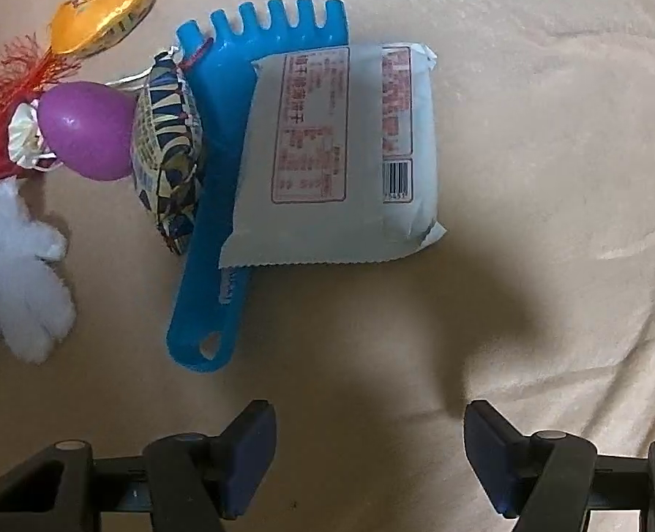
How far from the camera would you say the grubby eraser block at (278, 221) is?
no grubby eraser block in view
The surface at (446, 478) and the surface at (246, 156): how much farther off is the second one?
0.052 m
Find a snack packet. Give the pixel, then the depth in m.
(340, 160), 0.208 m
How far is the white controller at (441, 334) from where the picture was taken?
no white controller in view
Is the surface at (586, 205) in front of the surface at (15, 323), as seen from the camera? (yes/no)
yes
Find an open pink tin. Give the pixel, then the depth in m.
not visible
